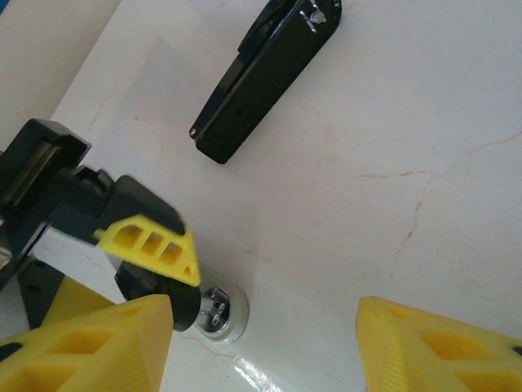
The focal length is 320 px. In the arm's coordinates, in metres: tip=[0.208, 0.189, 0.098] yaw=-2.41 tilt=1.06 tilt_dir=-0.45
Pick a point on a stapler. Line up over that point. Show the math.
Stapler: pixel (269, 73)
Going straight down, the gripper lands at: (360, 332)
Error right in the picture ≈ -0.038 m
Error up in the picture ≈ 0.181 m
Picture right, in the arm's axes = (cos(yaw), sin(yaw)) = (cos(-2.41), sin(-2.41)) = (-0.744, -0.668)
Picture up, in the arm's axes = (-sin(yaw), cos(yaw)) = (0.668, -0.744)
Move = error right · picture right + error up · picture up = -0.038 · (-0.744, -0.668) + 0.181 · (0.668, -0.744) = (0.149, -0.109) m
Goal = tip + move = (0.208, 0.189) + (0.149, -0.109) = (0.357, 0.080) m
Length of the move = √(0.149² + (-0.109)²) = 0.185 m
Lined up to begin with (within 0.02 m)? 0.185 ≥ 0.02, so no
